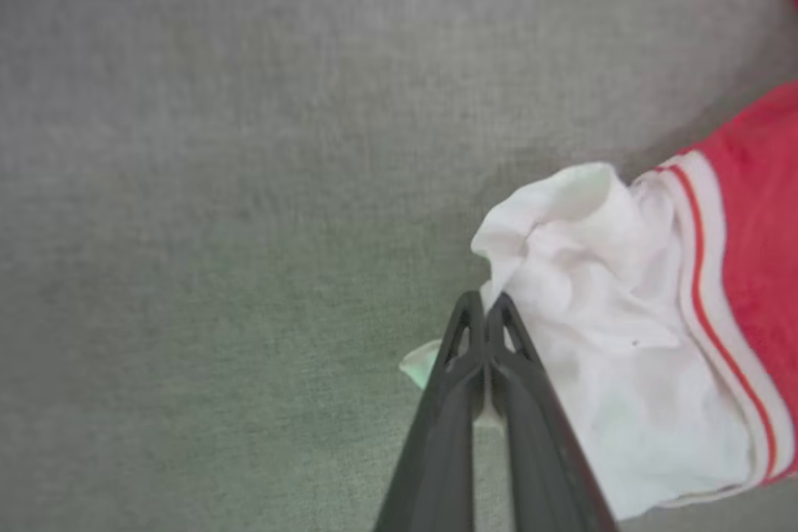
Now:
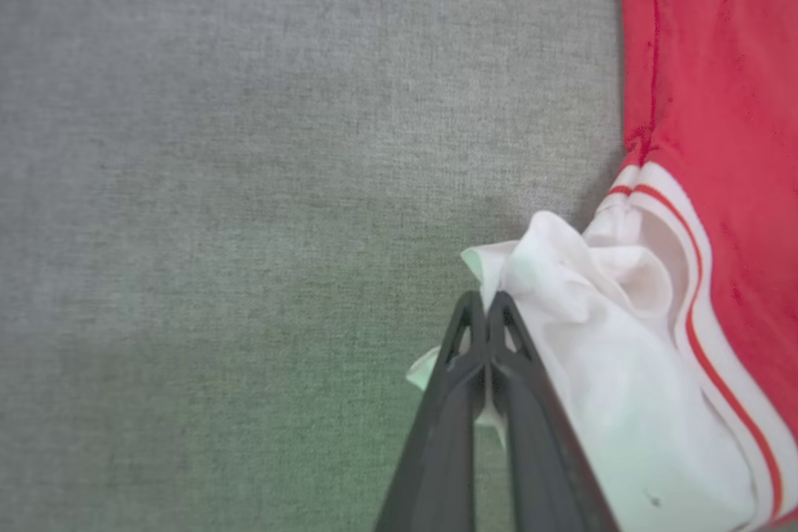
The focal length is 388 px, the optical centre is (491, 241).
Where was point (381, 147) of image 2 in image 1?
[305, 361]
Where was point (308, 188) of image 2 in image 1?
[240, 416]
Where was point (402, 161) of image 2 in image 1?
[329, 370]
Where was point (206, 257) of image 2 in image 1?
[162, 493]
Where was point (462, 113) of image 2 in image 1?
[384, 307]
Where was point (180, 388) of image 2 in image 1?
out of view
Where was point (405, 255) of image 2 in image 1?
[349, 454]
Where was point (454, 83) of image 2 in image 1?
[371, 276]
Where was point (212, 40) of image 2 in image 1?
[93, 274]
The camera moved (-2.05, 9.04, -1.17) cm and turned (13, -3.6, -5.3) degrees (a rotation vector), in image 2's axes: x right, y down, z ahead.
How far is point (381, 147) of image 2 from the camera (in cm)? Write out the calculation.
In image 1: (305, 361)
Lens distortion: small
With the camera's turn undone = (305, 361) rotated by (-13, 3.6, 5.3) degrees = (303, 442)
Parallax in y = 442 - 147 = 295 px
Pixels from centre = 442 - 241 = 201 px
Depth = (focal length * move down - pixels from centre * move ahead) / parallax = (388 * 9.04 - 201 * (-1.17)) / 295 = (3507.52 - (-235.17)) / 295 = 3742.69 / 295 = 12.7 cm
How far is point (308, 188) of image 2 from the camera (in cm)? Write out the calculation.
In image 1: (240, 416)
Lens distortion: small
With the camera's turn undone = (240, 416) rotated by (-13, 3.6, 5.3) degrees = (223, 499)
Parallax in y = 499 - 188 = 311 px
Pixels from centre = 499 - 241 = 258 px
Depth = (focal length * move down - pixels from centre * move ahead) / parallax = (388 * 9.04 - 258 * (-1.17)) / 311 = (3507.52 - (-301.86)) / 311 = 3809.38 / 311 = 12.2 cm
